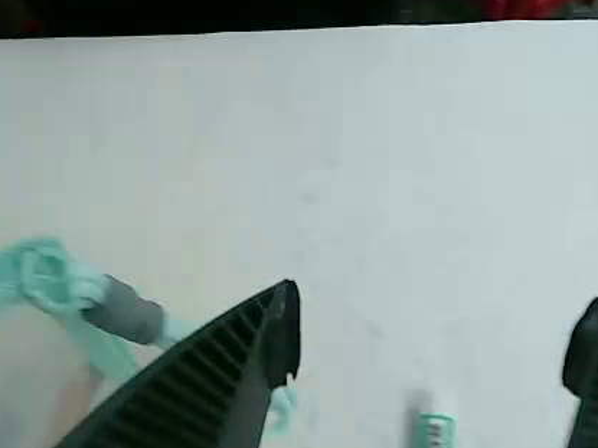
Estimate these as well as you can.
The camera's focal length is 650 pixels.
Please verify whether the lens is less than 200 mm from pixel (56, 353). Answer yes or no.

No

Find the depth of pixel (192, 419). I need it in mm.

97 mm

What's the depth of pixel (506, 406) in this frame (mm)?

366 mm

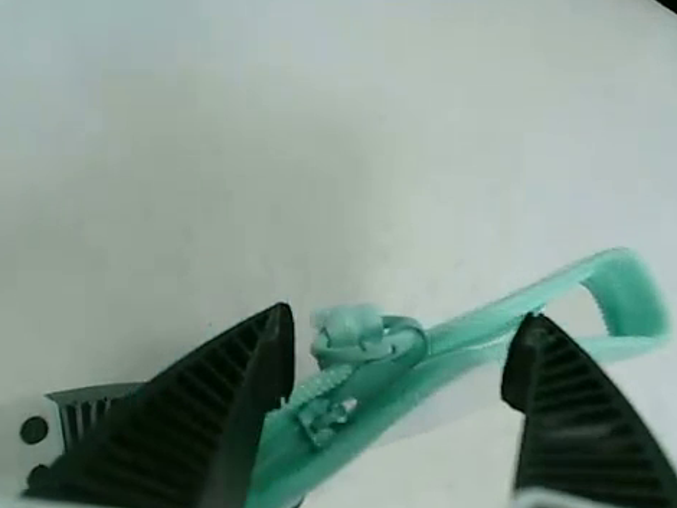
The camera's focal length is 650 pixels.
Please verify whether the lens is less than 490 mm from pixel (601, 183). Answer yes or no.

Yes

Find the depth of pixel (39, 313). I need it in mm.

349 mm

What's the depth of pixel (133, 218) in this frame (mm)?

367 mm

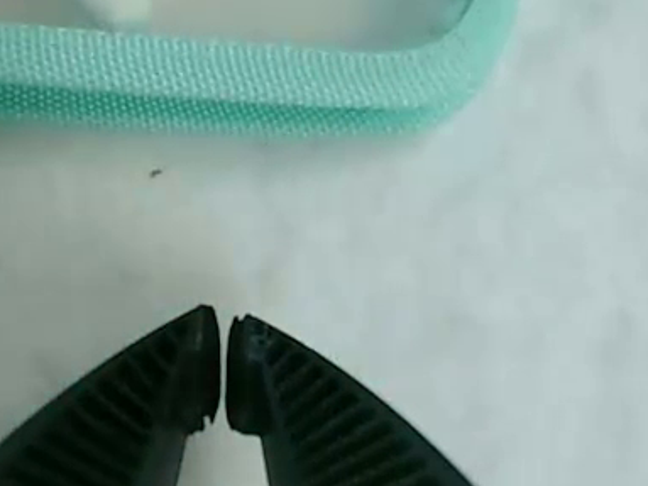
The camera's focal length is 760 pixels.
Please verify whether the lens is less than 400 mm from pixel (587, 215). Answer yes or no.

Yes

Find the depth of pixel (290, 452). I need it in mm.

102 mm

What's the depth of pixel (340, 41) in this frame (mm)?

169 mm

